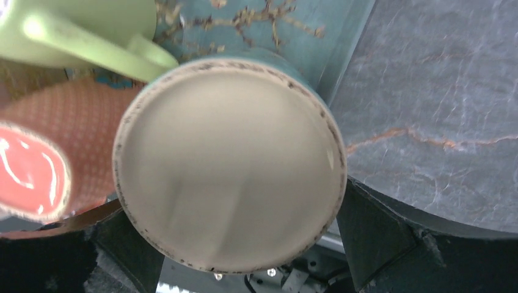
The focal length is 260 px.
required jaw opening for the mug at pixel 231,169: 7.2 cm
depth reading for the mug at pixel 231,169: 8.4 cm
